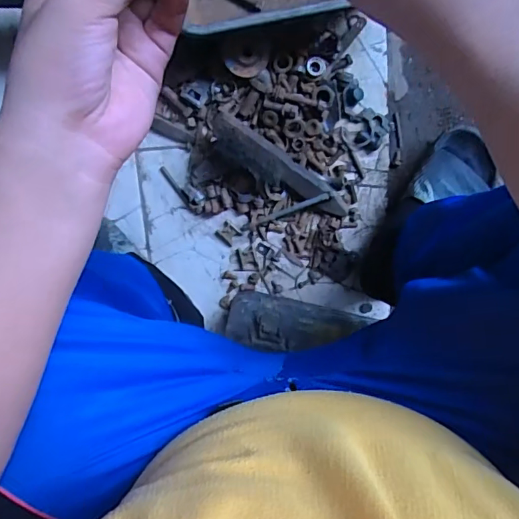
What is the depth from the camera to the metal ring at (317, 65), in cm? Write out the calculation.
Edges: (315, 56), (315, 77)
Real size across the line of sight ≈ 3.2 cm
Size in the image = 77 - 56 = 21 px
Focal length ≈ 480 px
Depth = focal length × real size / size in the image = 480 × 3.2 / 21 = 73.1 cm
